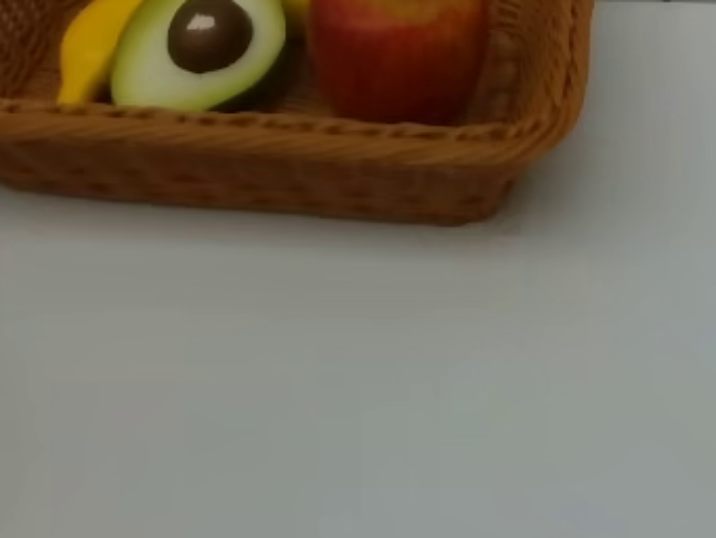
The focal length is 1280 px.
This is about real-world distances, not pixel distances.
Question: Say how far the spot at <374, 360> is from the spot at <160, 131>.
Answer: 125 mm.

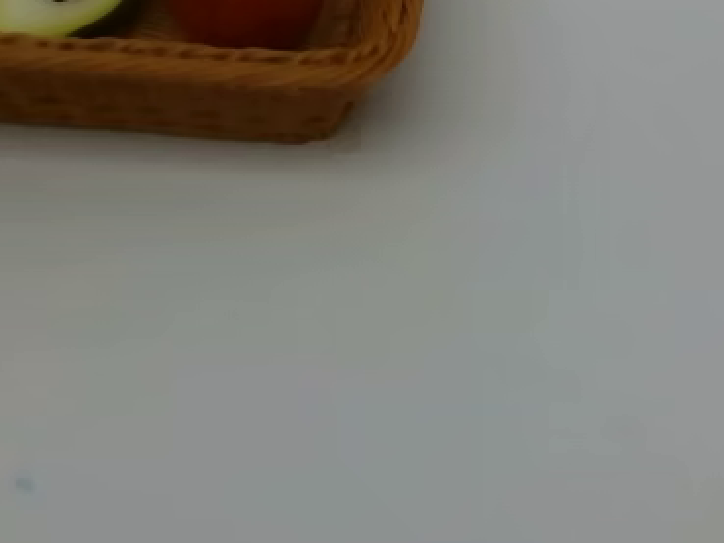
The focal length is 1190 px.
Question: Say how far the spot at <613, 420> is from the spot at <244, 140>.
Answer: 219 mm.

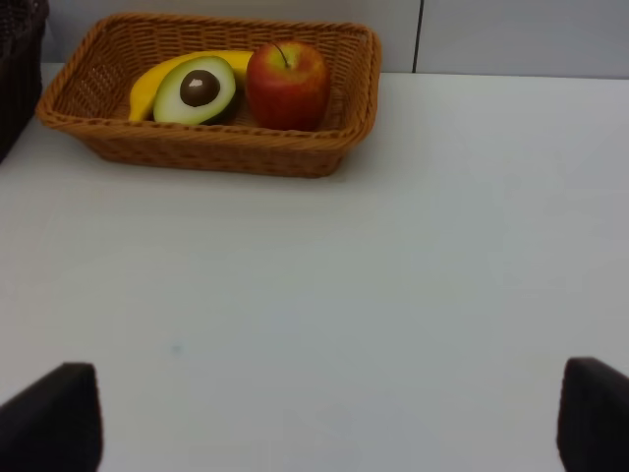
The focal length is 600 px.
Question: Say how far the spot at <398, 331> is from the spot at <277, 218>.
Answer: 153 mm.

